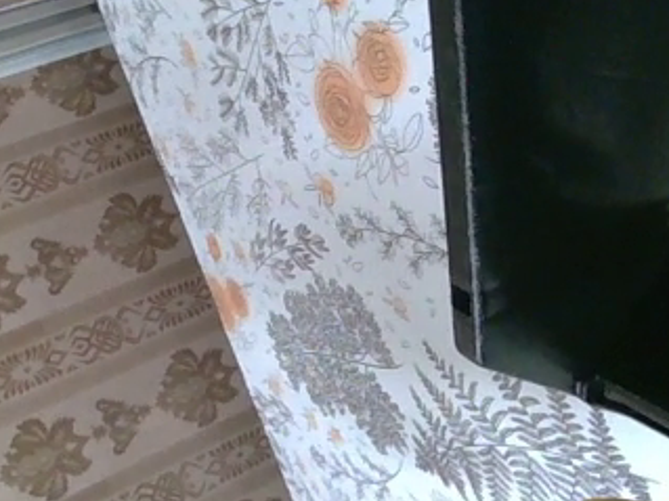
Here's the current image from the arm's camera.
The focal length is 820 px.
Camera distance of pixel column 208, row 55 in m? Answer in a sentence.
Along the camera's viewing axis, pixel column 208, row 55 is 0.454 m out.
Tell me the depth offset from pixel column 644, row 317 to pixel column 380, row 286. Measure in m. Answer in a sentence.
The additional distance from the camera to pixel column 380, row 286, beyond pixel column 644, row 317, is 0.167 m.
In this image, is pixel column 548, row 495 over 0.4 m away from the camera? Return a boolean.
False
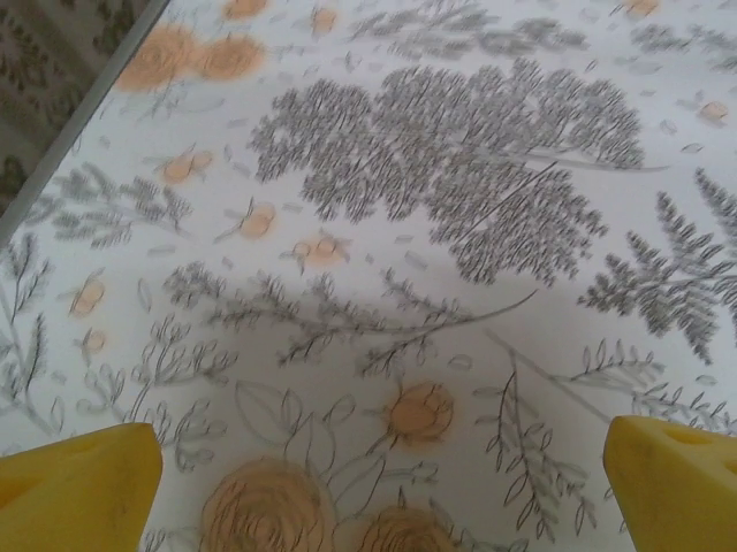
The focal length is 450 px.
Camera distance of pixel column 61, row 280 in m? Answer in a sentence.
Along the camera's viewing axis, pixel column 61, row 280 is 0.174 m out.
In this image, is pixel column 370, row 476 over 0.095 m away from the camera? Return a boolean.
True
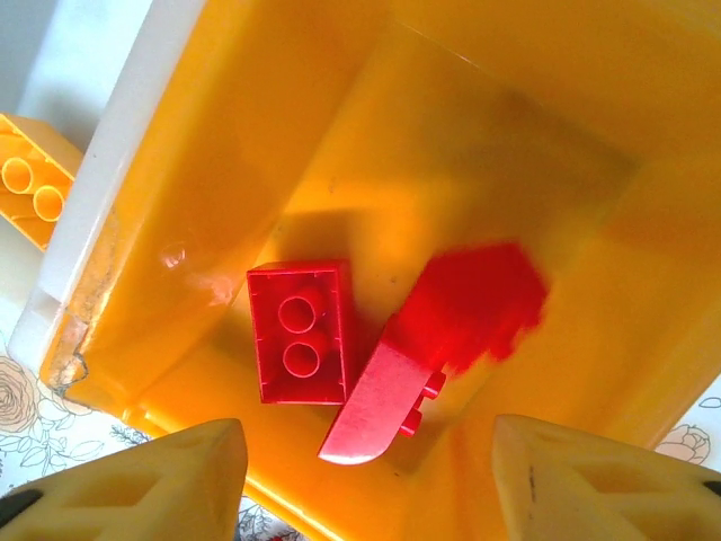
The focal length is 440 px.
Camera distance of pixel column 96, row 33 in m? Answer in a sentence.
Along the camera's viewing axis, pixel column 96, row 33 is 0.170 m out.
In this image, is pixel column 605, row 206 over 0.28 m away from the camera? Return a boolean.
False
